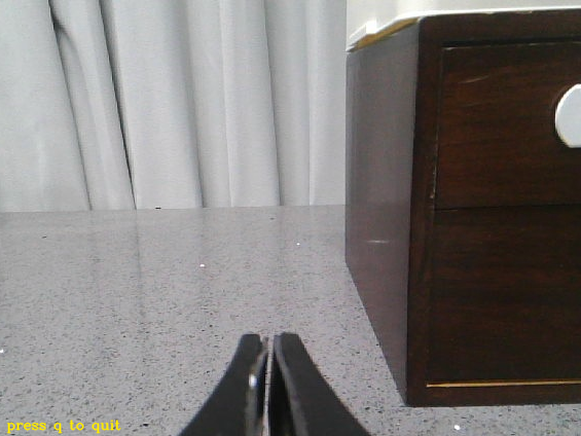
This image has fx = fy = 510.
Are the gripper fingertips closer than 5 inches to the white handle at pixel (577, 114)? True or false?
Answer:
false
